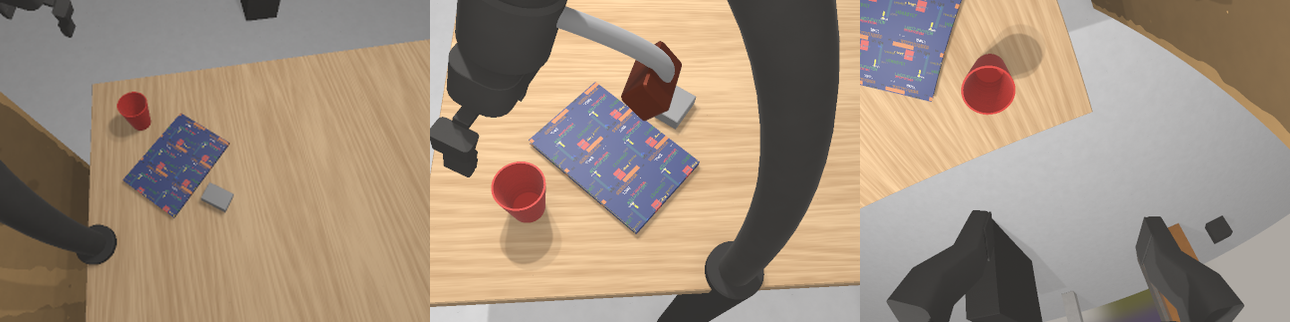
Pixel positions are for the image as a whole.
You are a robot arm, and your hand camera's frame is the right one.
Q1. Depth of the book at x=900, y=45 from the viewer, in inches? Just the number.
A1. 13.2

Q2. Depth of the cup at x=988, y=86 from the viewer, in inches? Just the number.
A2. 16.7

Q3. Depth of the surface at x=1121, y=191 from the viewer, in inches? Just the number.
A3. 81.5

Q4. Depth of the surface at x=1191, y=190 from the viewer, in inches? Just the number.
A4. 92.2

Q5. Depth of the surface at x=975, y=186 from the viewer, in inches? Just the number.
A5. 65.9

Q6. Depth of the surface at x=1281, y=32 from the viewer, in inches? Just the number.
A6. 10.9

